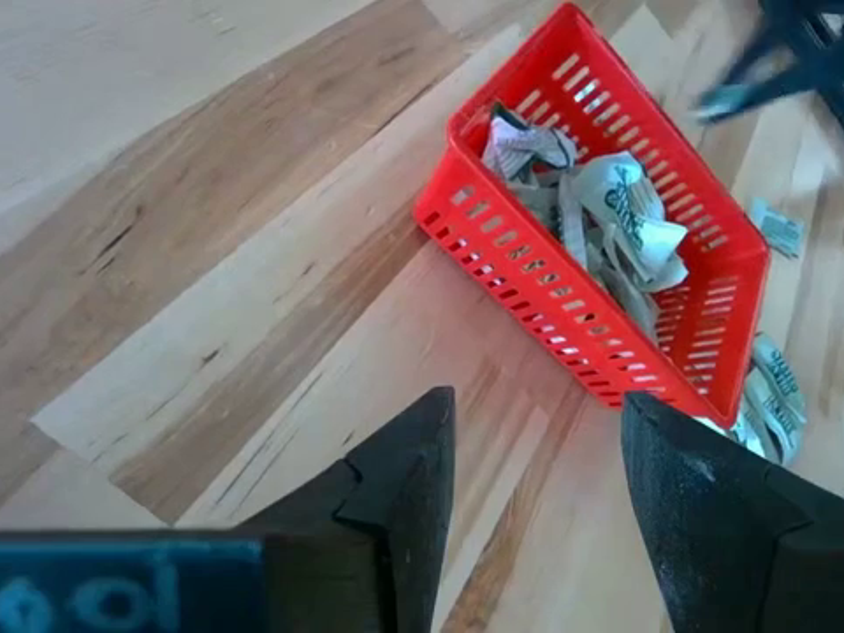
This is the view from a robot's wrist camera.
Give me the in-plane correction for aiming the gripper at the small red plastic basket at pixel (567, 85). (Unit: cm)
The move is 2.2 centimetres right and 6.8 centimetres up.
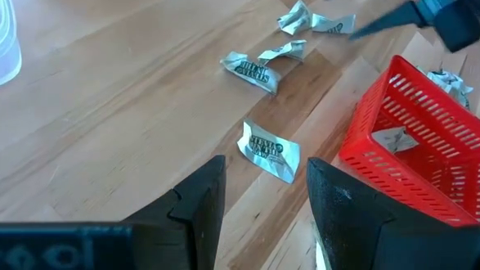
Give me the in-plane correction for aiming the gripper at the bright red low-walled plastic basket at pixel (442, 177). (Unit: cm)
The move is 20.3 centimetres right and 9.5 centimetres down.
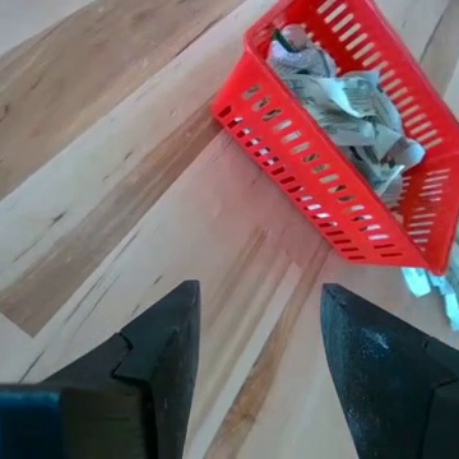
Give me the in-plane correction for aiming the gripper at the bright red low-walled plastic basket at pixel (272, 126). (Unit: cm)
The move is 1.0 centimetres right and 3.6 centimetres up.
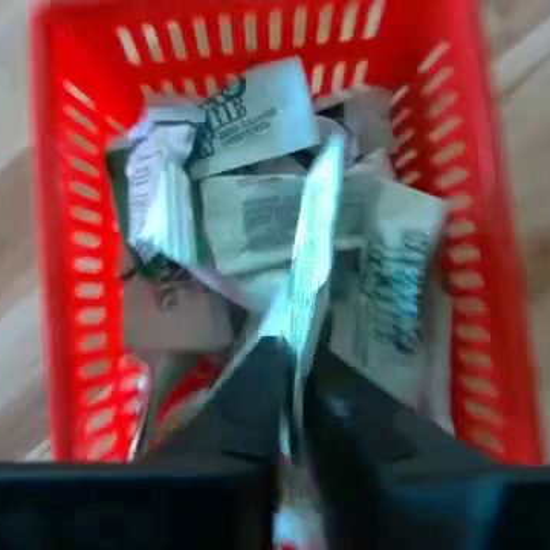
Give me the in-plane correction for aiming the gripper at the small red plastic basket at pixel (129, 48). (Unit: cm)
The move is 4.4 centimetres left and 6.9 centimetres up.
